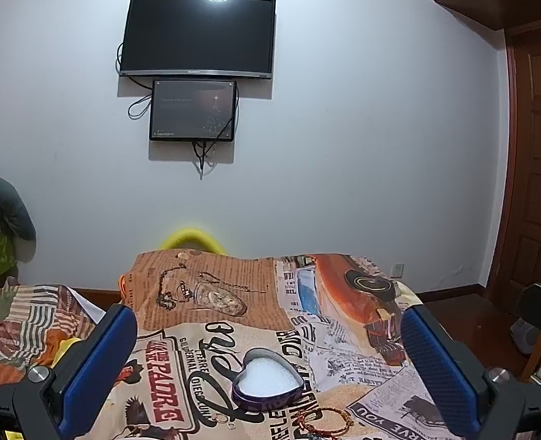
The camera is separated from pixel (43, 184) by 1344 millimeters.
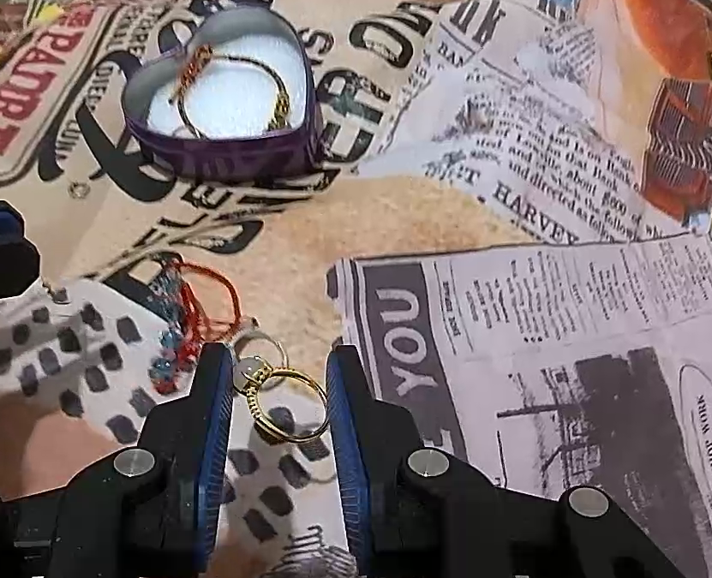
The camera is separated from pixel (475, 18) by 325 millimeters.
